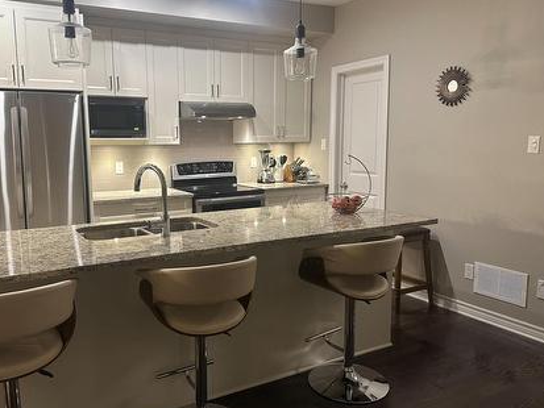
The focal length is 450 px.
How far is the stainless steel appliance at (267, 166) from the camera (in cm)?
504.7
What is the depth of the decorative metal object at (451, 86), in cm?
349.9
